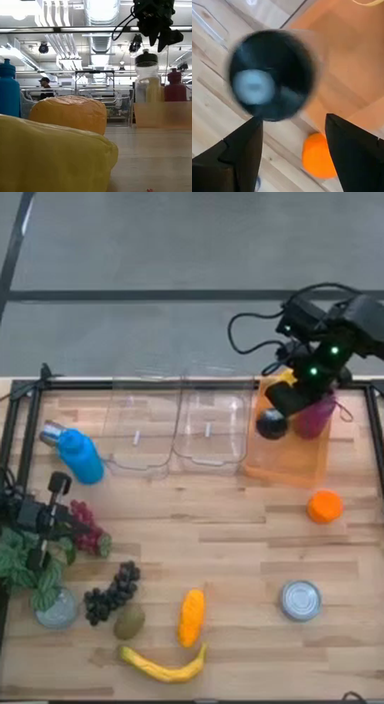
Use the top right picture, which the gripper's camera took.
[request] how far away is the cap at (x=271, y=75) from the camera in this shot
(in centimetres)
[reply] About 12.4 cm from the camera.
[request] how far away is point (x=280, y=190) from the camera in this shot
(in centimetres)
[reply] About 43.8 cm from the camera.
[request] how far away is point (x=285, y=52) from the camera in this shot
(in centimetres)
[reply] About 12.6 cm from the camera.
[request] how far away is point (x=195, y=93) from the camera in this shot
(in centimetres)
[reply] About 41.5 cm from the camera.
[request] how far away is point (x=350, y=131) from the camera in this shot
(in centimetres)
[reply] About 8.4 cm from the camera.
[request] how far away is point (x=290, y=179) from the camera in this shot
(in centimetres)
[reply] About 42.2 cm from the camera.
